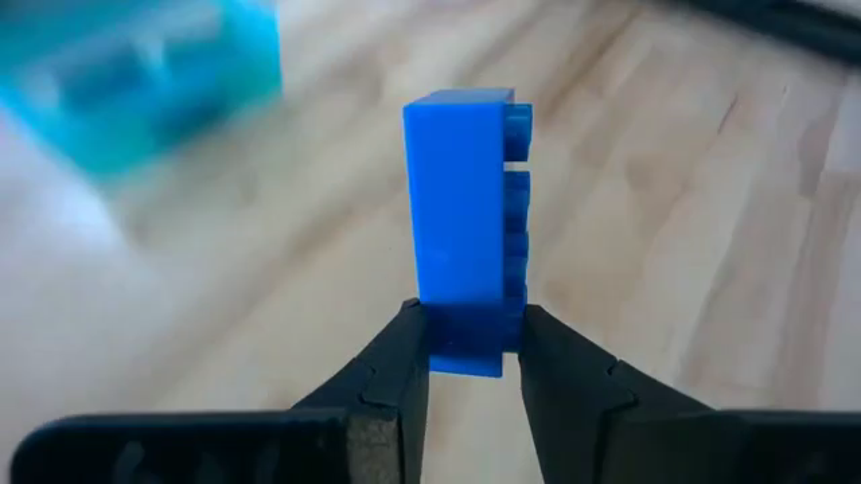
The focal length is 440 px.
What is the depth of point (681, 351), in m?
0.26
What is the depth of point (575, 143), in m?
0.35
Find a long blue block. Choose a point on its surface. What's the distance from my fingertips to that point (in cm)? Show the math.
Where the fingertips would meet: at (474, 322), depth ≈ 11.0 cm
Long blue block: at (467, 127), depth ≈ 8.2 cm
Forward = object depth − fingertip depth = 8.2 − 11.0 = -2.8 cm
Right of the fingertips ≈ -0.4 cm
Down from the fingertips ≈ -4.1 cm
Distance = √(forward² + right² + down²) = √((-2.8)² + (-0.4)² + (-4.1)²) = 5.0 cm
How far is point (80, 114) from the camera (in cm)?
28.0
